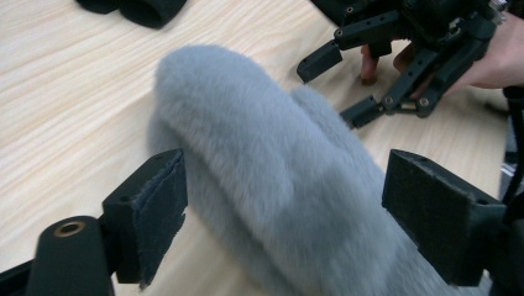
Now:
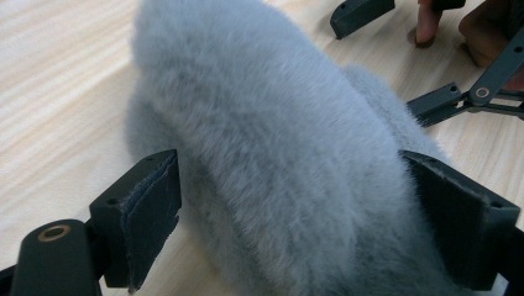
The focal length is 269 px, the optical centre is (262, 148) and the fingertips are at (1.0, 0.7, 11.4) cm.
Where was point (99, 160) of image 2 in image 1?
[127, 161]
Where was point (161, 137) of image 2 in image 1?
[173, 143]
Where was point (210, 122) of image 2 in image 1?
[201, 130]
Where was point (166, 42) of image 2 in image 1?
[174, 86]
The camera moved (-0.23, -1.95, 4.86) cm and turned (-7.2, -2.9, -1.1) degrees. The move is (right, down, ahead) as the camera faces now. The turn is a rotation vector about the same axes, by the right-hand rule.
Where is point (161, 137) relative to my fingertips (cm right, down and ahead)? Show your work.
Match in image 1: (173, 143)
Lens distortion: small
Without the rotation = (173, 143) rotated by (7.2, 2.9, 1.1) degrees = (187, 108)
Disparity in y = 108 − 137 = -29 px
Pixels from centre = 108 − 148 = -40 px
Depth = (focal length × move down − pixels from centre × move ahead) ÷ disparity = (269 × (-1.95) − (-40) × 4.86) ÷ (-29) = (-524.55 − (-194.4)) ÷ (-29) = -330.15 ÷ (-29) = 11.4 cm
Right of the camera = (x − centre x) × depth ÷ focal length = (161 − 262) × 11.4 ÷ 269 = -4.3 cm
Down from the camera = (y − centre y) × depth ÷ focal length = (137 − 148) × 11.4 ÷ 269 = -0.5 cm
Offset = (right, down, depth) − fingertips = (-4.3, -0.5, 11.4) − (1.0, 0.7, 11.4) = (-5.3, -1.2, 0.0) cm
Would closing now pinch that exact spot? no
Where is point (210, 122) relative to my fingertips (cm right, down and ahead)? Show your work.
Match in image 1: (201, 130)
Lens distortion: small
Without the rotation = (201, 130) rotated by (7.2, 2.9, 1.1) degrees = (215, 95)
Disparity in y = 95 − 122 = -27 px
Pixels from centre = 95 − 148 = -53 px
Depth = (focal length × move down − pixels from centre × move ahead) ÷ disparity = (269 × (-1.95) − (-53) × 4.86) ÷ (-27) = (-524.55 − (-257.58)) ÷ (-27) = -266.97 ÷ (-27) = 9.9 cm
Right of the camera = (x − centre x) × depth ÷ focal length = (210 − 262) × 9.9 ÷ 269 = -1.9 cm
Down from the camera = (y − centre y) × depth ÷ focal length = (122 − 148) × 9.9 ÷ 269 = -1.0 cm
Offset = (right, down, depth) − fingertips = (-1.9, -1.0, 9.9) − (1.0, 0.7, 11.4) = (-2.9, -1.7, -1.5) cm
Would closing now pinch that exact spot? no
